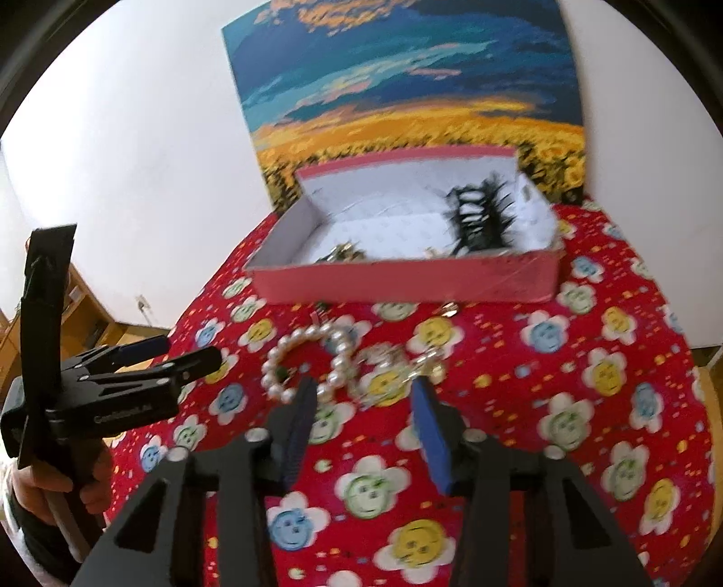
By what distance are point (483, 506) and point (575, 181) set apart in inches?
16.48

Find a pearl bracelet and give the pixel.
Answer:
(312, 366)

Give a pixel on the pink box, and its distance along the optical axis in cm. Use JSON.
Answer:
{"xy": [407, 280], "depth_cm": 21.4}

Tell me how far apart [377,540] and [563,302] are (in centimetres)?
22.2

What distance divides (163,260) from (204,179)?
16.05 inches

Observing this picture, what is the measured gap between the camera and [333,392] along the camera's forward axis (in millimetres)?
191

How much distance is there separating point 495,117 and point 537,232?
17.0cm

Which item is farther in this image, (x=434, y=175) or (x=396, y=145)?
(x=396, y=145)

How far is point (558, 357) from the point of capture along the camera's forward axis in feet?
0.53

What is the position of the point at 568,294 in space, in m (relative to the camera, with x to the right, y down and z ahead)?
(0.180, -0.016, 0.193)

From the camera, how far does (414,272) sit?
0.20 meters

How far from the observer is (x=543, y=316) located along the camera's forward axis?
0.618ft

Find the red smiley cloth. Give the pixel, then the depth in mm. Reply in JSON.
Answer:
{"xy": [542, 407], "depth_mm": 143}

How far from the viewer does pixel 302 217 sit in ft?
1.16

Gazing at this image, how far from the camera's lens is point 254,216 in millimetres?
536

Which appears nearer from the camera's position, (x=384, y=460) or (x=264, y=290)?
(x=384, y=460)

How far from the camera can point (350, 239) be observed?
13.12 inches

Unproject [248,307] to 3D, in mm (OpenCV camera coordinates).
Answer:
(-126, -6, 290)

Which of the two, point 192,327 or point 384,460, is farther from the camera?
point 192,327

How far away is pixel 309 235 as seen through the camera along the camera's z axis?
14.59 inches
